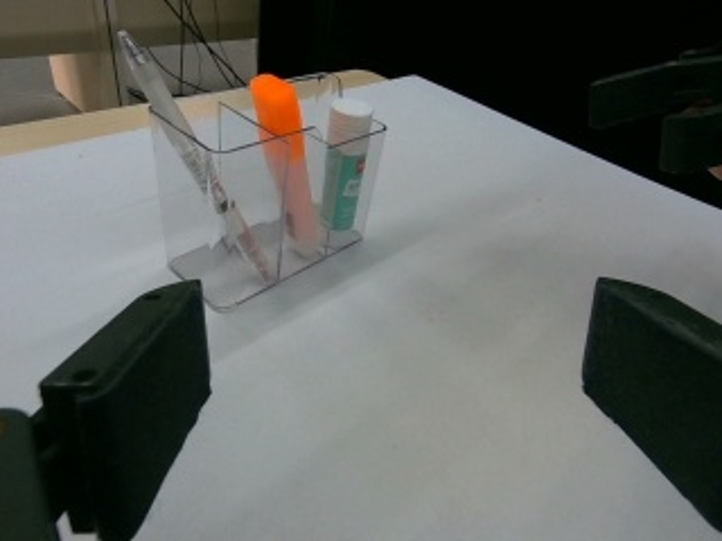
### Say whether the highlighter located at column 285, row 145 is located less than 20 inches from the camera that shot this. Reply YES or NO.
YES

### Say whether pixel column 170, row 134 is located less than 5 inches from the camera that shot this. Reply YES or NO.
NO

### Say whether the pen located at column 186, row 145 is located less than 4 inches from the camera that shot this. Reply YES or NO.
NO

